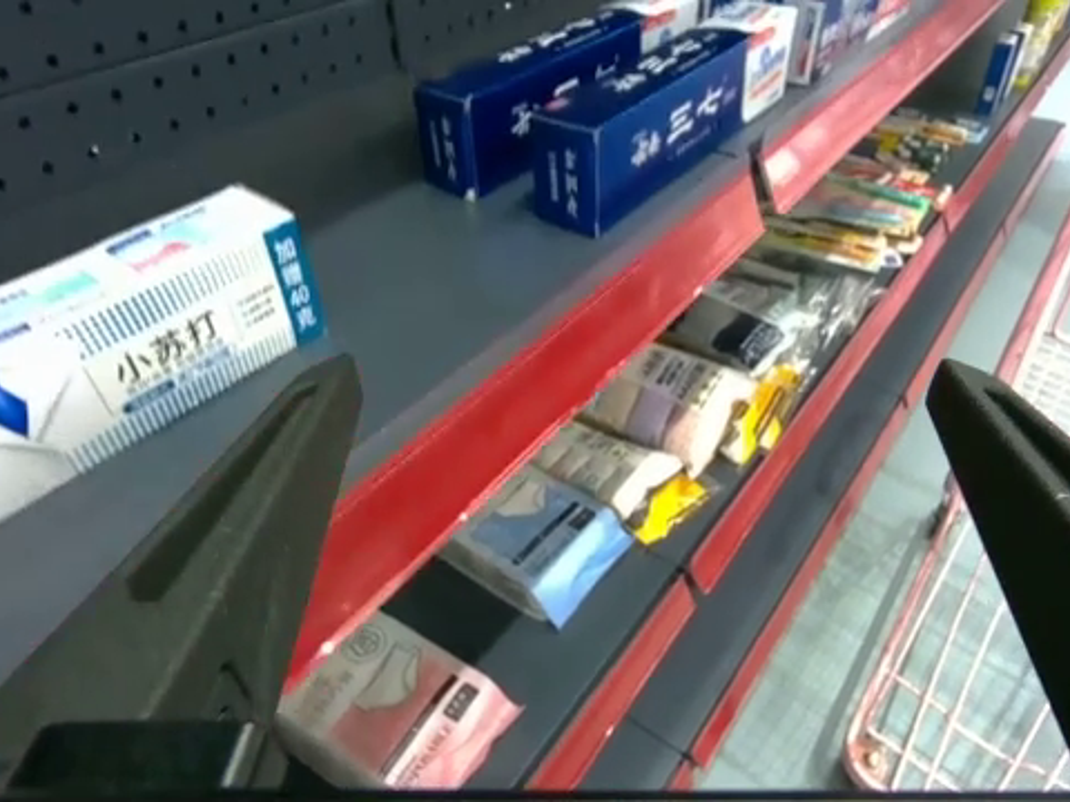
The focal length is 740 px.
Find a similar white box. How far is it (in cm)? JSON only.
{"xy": [94, 346], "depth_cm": 24.1}
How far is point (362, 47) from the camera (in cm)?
54.7
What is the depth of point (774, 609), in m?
1.135
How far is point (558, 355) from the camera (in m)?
0.311
